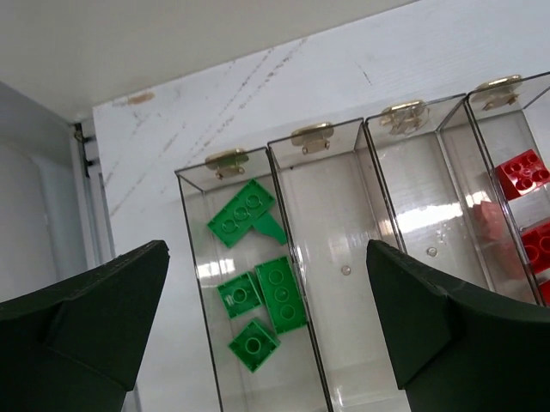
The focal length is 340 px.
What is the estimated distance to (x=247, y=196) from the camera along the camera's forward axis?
12.35 inches

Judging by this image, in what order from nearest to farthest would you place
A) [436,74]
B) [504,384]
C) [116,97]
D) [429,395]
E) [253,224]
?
1. [504,384]
2. [429,395]
3. [253,224]
4. [436,74]
5. [116,97]

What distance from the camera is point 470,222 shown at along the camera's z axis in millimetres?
298

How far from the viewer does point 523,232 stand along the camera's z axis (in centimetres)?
27.5

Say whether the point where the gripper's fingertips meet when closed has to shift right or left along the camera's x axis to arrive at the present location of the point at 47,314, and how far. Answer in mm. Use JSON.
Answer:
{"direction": "left", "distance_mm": 45}

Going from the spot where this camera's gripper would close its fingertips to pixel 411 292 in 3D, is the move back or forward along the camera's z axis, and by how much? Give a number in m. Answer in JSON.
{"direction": "back", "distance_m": 0.049}

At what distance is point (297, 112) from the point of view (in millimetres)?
338

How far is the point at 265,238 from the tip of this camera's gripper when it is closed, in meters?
0.168

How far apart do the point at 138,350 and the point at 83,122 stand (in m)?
0.351

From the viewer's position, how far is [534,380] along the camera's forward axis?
0.185ft

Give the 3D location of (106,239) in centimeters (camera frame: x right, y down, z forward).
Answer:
(-17.9, 3.1, 35.2)

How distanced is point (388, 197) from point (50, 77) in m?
0.328

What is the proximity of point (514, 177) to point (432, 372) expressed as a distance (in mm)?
263

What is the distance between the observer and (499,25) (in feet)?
1.078

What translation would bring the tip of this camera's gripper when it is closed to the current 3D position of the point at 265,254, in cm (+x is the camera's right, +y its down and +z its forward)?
(-0.6, 2.5, 16.5)

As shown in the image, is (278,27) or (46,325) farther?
(278,27)

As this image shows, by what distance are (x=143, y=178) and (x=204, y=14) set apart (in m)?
0.166

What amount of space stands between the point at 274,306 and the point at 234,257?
5.9 centimetres

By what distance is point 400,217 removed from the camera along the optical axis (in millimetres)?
307

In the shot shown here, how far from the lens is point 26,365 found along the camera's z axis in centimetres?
6.8

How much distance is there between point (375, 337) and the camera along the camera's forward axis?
0.292m

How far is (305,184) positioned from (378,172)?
0.272ft

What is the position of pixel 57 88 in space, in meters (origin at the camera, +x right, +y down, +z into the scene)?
(-0.220, -0.122, 0.332)

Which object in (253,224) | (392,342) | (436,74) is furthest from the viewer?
(436,74)

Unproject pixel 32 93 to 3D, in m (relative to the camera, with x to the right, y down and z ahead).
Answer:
(-0.243, -0.116, 0.330)

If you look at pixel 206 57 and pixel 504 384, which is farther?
pixel 206 57

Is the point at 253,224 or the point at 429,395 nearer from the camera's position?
the point at 429,395
